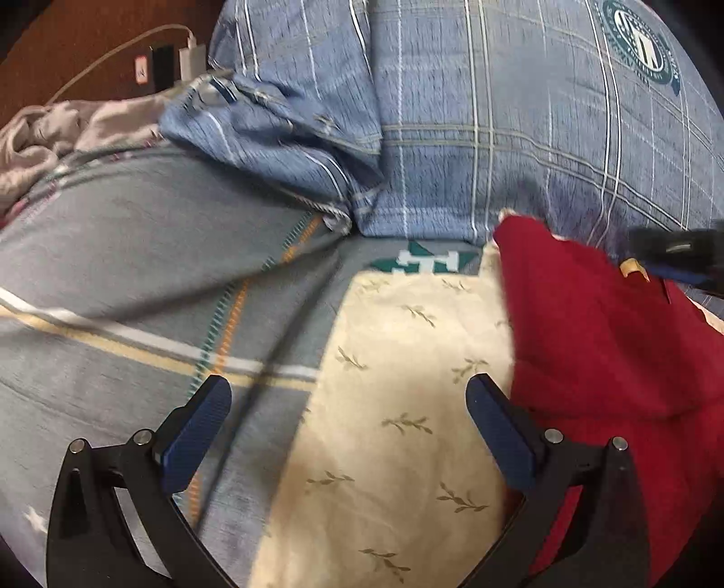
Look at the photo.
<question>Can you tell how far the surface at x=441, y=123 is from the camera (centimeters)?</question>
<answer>Approx. 20.9 cm</answer>
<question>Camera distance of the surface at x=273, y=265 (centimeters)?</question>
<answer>Approx. 18.1 cm</answer>
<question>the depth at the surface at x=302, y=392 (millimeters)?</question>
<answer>Approx. 160 mm</answer>
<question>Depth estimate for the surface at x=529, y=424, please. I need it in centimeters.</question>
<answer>Approx. 6.7 cm</answer>
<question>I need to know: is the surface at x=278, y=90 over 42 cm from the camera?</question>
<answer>Nope</answer>
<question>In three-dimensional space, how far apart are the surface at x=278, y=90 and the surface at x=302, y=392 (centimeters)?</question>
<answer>Approx. 26.6 cm</answer>
